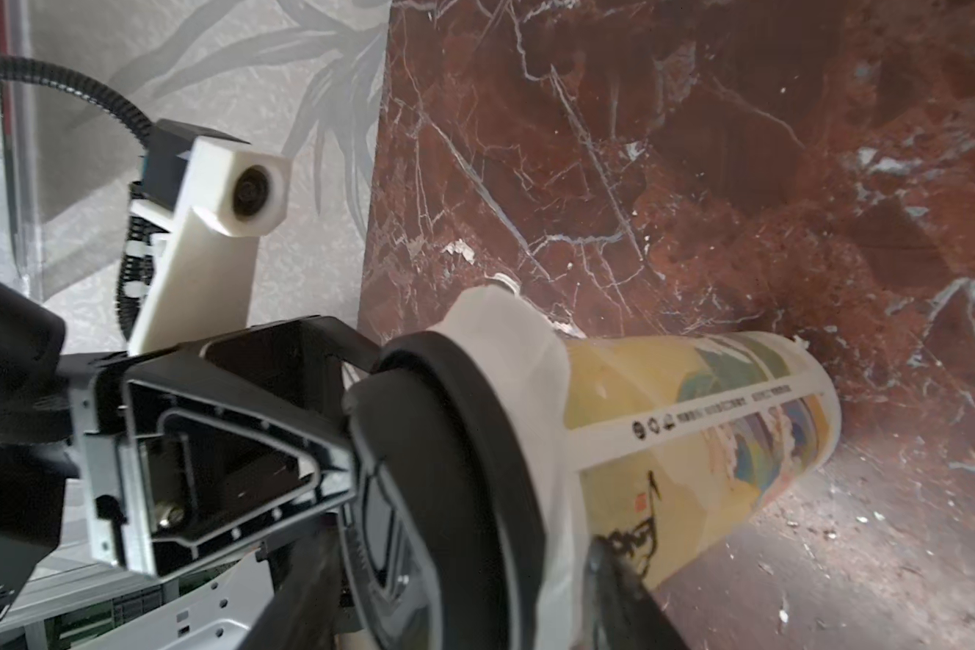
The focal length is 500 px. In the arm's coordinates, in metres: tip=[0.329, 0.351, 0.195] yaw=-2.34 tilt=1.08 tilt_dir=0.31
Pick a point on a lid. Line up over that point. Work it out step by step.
Lid: pixel (438, 516)
Where the gripper would land: (598, 505)
Error right in the picture ≈ -0.007 m
Error up in the picture ≈ 0.004 m
Picture right, in the arm's axes = (cos(yaw), sin(yaw)) = (cos(-2.34), sin(-2.34)) = (-0.696, -0.718)
Picture up, in the arm's axes = (-sin(yaw), cos(yaw)) = (0.718, -0.696)
Move = error right · picture right + error up · picture up = -0.007 · (-0.696, -0.718) + 0.004 · (0.718, -0.696) = (0.008, 0.002) m
Goal = tip + move = (0.329, 0.351) + (0.008, 0.002) = (0.337, 0.353) m
Distance to move = √(0.008² + 0.002²) = 0.008 m
Lined up before the move (within 0.02 m)? 0.008 < 0.02, so yes
